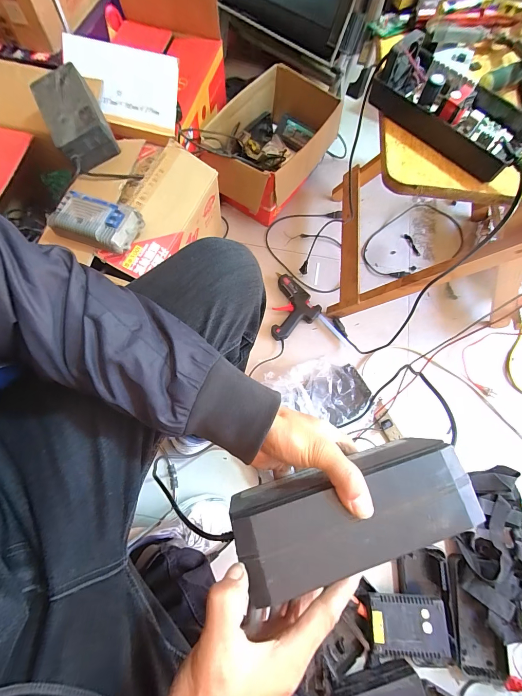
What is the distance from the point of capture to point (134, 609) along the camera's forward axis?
0.29 meters

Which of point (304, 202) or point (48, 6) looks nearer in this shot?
point (48, 6)

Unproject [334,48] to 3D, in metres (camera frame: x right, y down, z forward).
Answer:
(0.206, -0.841, 0.848)

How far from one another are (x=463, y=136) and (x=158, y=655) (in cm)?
60.9

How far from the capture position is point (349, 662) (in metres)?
0.62

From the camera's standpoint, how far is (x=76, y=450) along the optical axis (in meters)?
0.30

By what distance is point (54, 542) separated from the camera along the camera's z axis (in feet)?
0.89

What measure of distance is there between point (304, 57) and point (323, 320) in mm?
772

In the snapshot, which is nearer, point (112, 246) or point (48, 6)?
point (112, 246)

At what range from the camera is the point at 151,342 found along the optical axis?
270mm

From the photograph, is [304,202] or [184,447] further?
[304,202]

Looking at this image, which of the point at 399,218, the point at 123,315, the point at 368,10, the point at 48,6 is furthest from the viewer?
the point at 399,218

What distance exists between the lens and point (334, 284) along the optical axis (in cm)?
94.5

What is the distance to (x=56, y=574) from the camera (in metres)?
0.26

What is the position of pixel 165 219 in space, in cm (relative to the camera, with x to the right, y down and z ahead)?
(-20.0, -26.7, 62.9)

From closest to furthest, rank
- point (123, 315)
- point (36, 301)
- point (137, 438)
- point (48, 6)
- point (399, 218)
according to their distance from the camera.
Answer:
point (36, 301) < point (123, 315) < point (137, 438) < point (48, 6) < point (399, 218)

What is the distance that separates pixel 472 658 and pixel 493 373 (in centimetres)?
64.1

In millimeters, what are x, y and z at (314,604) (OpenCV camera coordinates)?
(42, 203, 239)

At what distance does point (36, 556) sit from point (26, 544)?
0.01 meters

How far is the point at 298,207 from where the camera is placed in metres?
1.01

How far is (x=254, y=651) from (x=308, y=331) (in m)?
0.72

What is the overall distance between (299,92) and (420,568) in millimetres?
1304

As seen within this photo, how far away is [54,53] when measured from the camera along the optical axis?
26.73 inches
